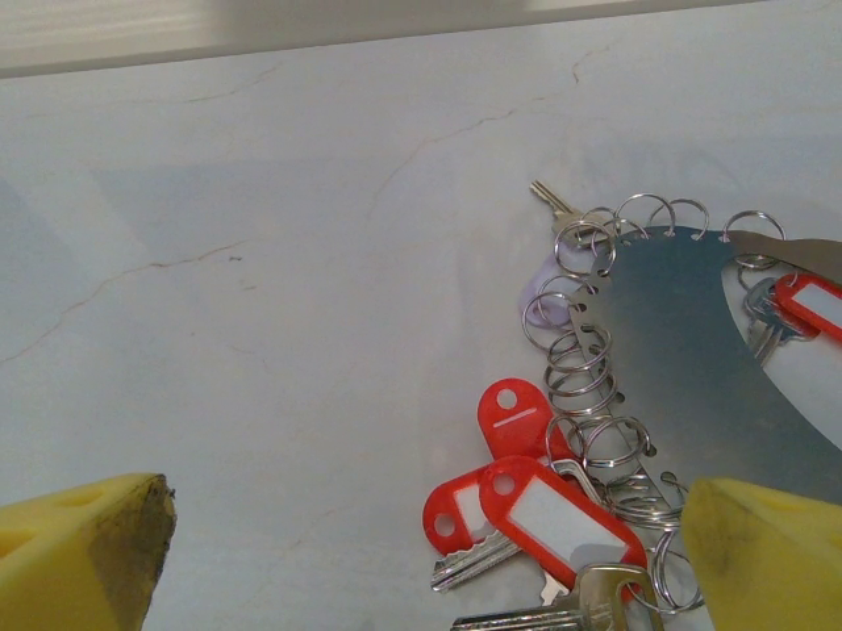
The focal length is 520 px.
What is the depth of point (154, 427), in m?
0.19
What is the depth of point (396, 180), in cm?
26.5
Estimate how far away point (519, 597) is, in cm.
13.9
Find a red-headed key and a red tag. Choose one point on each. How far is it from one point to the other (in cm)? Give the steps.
Red-headed key: pixel (454, 519), depth ≈ 14.7 cm
Red tag: pixel (569, 533), depth ≈ 13.7 cm
Gap in the image plane ≈ 3.0 cm
Depth gap = 14.7 - 13.7 = 1.0 cm
Total distance = √(gap in the image plane² + depth gap²) = √(3.0² + 1.0²) = 3.2 cm
